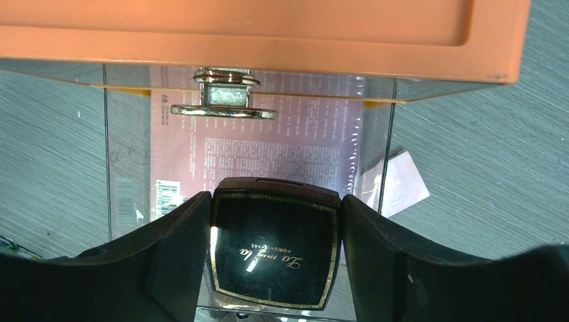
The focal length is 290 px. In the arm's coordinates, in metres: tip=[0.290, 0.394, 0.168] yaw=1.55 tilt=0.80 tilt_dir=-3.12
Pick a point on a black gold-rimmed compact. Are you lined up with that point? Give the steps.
Black gold-rimmed compact: at (275, 241)
Where the gripper would land if it went straight down: (275, 199)
Gap right in the image ≈ 0.001 m
Gap up in the image ≈ -0.016 m
Image right, in the arm's axes = (cos(yaw), sin(yaw)) = (cos(1.55), sin(1.55)) = (0.021, 1.000)
Image up, in the arm's axes = (-sin(yaw), cos(yaw)) = (-1.000, 0.021)
Move = gap right · image right + gap up · image up = 0.001 · (0.021, 1.000) + (-0.016) · (-1.000, 0.021) = (0.016, 0.001) m
Target = tip + move = (0.290, 0.394) + (0.016, 0.001) = (0.306, 0.395) m
Distance to move = √(0.016² + 0.001²) = 0.016 m
Lined up (within 0.02 m)? 0.016 < 0.02, so yes
